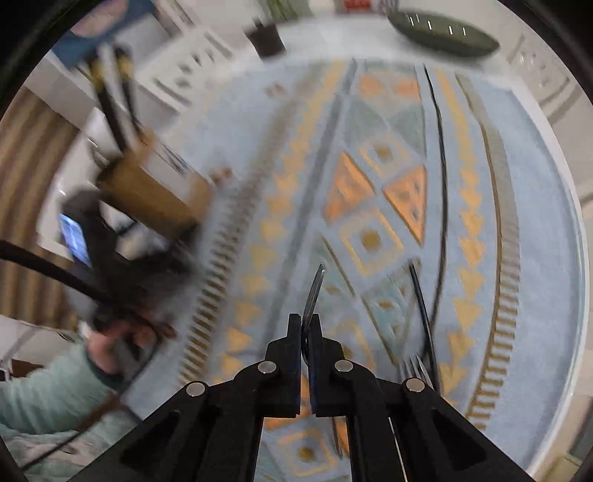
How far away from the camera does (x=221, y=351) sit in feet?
0.66

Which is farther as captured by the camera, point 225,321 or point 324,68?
point 324,68

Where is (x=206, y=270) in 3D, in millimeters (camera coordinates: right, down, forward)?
(-96, 7, 230)

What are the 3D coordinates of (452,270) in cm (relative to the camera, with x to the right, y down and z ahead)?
(12.8, 0.6, 15.9)

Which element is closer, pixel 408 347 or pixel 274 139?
pixel 408 347

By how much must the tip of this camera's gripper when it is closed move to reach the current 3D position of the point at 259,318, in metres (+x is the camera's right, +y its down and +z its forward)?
(-0.035, 0.013, 0.069)

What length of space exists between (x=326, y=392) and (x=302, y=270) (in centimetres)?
13.4

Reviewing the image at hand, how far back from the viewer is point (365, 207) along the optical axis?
19.7 cm

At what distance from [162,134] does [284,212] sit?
388 millimetres

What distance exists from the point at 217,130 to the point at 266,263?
25.2cm

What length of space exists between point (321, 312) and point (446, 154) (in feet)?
0.68

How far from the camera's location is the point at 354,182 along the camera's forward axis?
0.682 feet

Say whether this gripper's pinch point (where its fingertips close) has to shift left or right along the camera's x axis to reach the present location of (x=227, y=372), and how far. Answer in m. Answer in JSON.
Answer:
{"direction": "left", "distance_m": 0.068}

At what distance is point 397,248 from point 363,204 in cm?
5.2

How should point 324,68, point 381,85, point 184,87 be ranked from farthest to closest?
point 184,87 → point 324,68 → point 381,85

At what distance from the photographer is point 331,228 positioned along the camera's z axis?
0.662 ft

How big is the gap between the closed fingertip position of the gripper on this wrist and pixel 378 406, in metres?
0.08

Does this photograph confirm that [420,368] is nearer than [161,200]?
Yes

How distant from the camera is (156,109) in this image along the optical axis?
71.7 cm

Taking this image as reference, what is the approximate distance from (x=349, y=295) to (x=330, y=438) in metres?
0.13

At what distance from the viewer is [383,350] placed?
0.527 feet

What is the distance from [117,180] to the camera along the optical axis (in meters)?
0.14

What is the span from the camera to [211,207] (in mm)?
254

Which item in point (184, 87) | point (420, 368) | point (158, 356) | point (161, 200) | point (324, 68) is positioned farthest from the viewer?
point (184, 87)

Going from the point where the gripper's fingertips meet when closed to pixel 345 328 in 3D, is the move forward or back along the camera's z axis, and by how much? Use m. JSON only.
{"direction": "forward", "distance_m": 0.046}

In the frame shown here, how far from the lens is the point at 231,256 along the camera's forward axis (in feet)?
0.74

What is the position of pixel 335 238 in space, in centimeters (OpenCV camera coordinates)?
(3.3, -2.1, 19.8)
